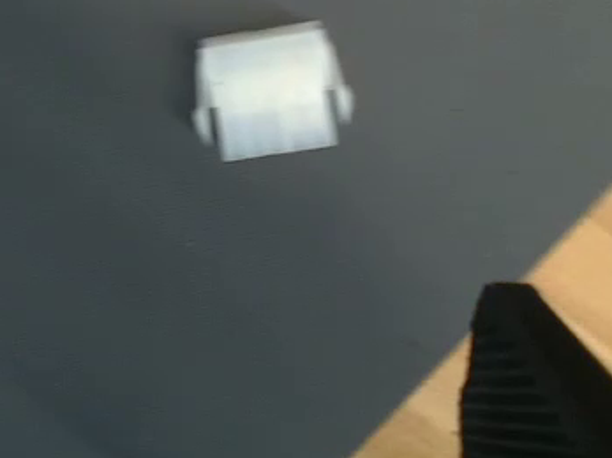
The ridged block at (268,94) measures 3.0 cm across.
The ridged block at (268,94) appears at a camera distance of 20.5 cm.
